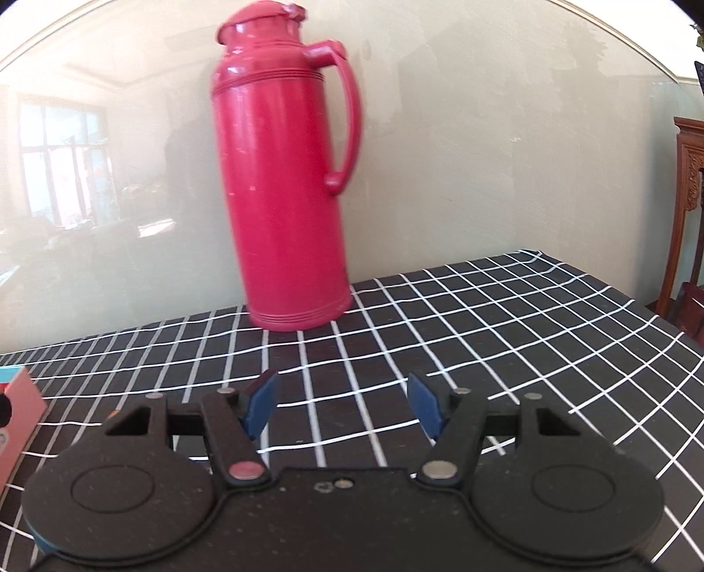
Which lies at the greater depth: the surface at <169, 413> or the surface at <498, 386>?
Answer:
the surface at <498, 386>
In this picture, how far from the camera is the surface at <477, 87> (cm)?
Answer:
about 40.2 centimetres
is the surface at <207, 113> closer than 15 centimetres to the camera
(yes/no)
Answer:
no
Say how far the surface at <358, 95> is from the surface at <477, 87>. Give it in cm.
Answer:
about 26.6 centimetres
